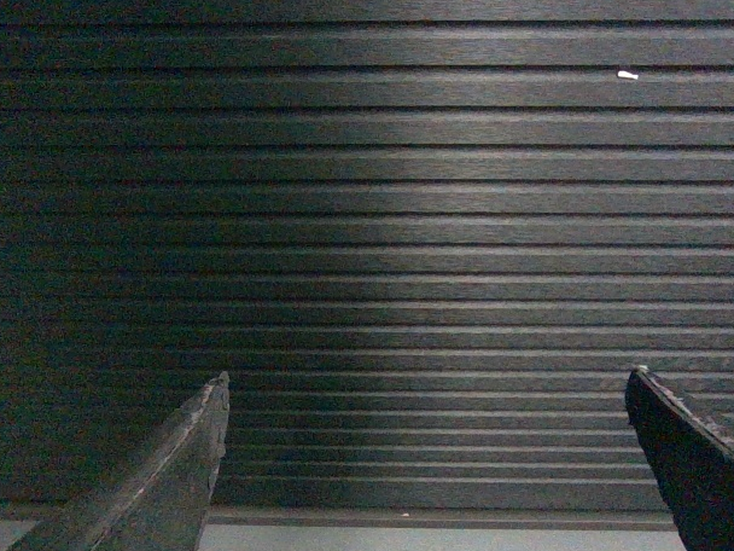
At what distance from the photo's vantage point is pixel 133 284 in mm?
357

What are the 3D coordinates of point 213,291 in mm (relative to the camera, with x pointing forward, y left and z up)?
(357, 112, -12)

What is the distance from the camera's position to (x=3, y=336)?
385 millimetres

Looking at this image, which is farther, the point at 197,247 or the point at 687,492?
the point at 197,247

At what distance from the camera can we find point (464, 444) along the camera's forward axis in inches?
17.01

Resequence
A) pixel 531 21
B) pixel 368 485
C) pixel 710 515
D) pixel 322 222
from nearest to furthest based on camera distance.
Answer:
pixel 710 515, pixel 531 21, pixel 322 222, pixel 368 485

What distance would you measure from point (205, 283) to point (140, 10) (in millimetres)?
174

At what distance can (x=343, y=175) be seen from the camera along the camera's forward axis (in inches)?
12.05

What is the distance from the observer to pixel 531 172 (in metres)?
0.30

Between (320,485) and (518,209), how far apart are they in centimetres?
32.3

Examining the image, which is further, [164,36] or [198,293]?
[198,293]

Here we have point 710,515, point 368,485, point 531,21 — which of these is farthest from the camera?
point 368,485

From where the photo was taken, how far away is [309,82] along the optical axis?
0.917 ft

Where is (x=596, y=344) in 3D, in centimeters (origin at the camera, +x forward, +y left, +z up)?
(37.0, -17.8, -5.4)

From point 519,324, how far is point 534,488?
0.20 meters

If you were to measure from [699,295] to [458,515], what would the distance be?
0.995 feet

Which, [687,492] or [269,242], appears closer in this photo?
[687,492]

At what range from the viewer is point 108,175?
0.31 meters

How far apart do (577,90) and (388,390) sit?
26.0 centimetres

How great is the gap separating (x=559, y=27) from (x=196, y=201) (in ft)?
0.79

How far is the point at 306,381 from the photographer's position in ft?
1.31

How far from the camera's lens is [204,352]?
1.267 feet

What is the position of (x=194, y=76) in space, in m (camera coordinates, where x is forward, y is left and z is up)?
(0.280, 0.098, 0.114)
